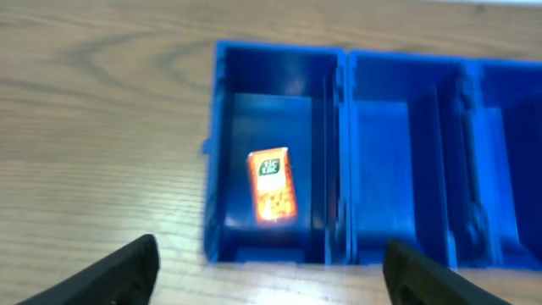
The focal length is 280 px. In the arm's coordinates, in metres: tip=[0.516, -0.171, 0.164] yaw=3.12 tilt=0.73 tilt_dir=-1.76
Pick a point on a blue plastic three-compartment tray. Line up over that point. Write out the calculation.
Blue plastic three-compartment tray: pixel (407, 130)
Where the gripper would land: (248, 234)
Offset right in the picture ~ 0.157 m
Offset up in the picture ~ 0.107 m
Picture right, in the arm's axes = (cos(yaw), sin(yaw)) = (cos(3.12), sin(3.12)) = (-1.000, 0.022)
Picture up, in the arm's axes = (-sin(yaw), cos(yaw)) = (-0.022, -1.000)
Move = offset right * picture right + offset up * picture up = 0.157 * (-1.000, 0.022) + 0.107 * (-0.022, -1.000) = (-0.159, -0.104) m
New position = tip + move = (0.516, -0.171) + (-0.159, -0.104) = (0.357, -0.275) m
Length of the move = sqrt((-0.159)**2 + (-0.104)**2) = 0.190 m
Lined up before moving (within 0.02 m)? 0.190 >= 0.02, so no
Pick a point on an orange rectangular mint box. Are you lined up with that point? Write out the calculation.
Orange rectangular mint box: pixel (269, 169)
Where the gripper would land: (248, 234)
Offset right in the picture ~ 0.016 m
Offset up in the picture ~ 0.058 m
Picture right, in the arm's axes = (cos(yaw), sin(yaw)) = (cos(3.12), sin(3.12)) = (-1.000, 0.022)
Picture up, in the arm's axes = (-sin(yaw), cos(yaw)) = (-0.022, -1.000)
Move = offset right * picture right + offset up * picture up = 0.016 * (-1.000, 0.022) + 0.058 * (-0.022, -1.000) = (-0.017, -0.058) m
New position = tip + move = (0.516, -0.171) + (-0.017, -0.058) = (0.499, -0.229) m
Length of the move = sqrt((-0.017)**2 + (-0.058)**2) = 0.060 m
Lined up (within 0.02 m)? 0.060 >= 0.02, so no
